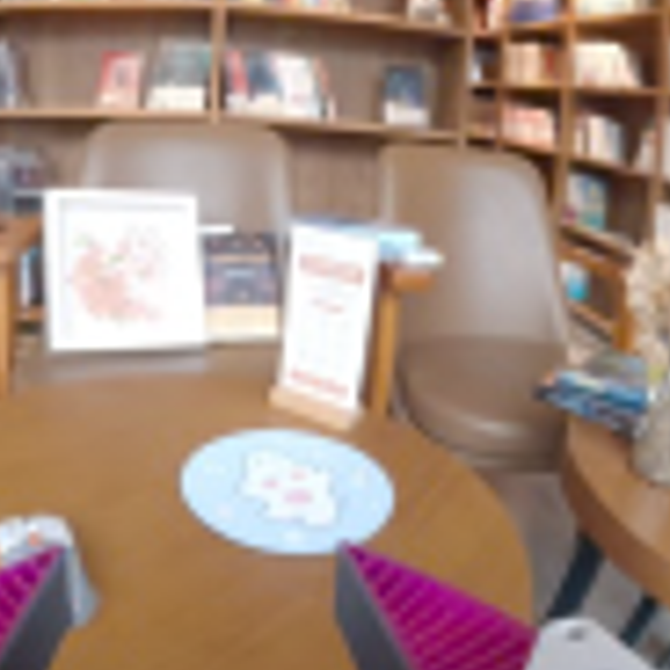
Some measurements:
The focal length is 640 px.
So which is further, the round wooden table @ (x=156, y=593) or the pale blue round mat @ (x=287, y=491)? the pale blue round mat
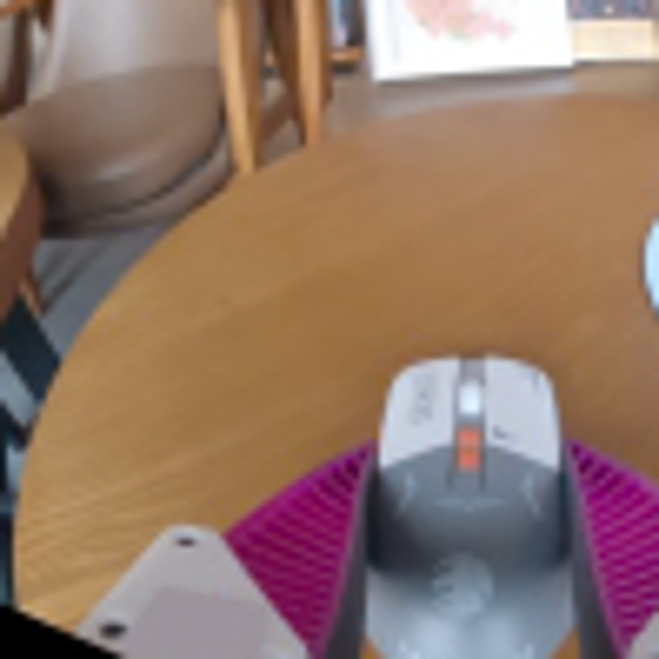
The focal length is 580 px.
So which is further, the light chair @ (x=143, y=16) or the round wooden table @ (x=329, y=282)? the light chair
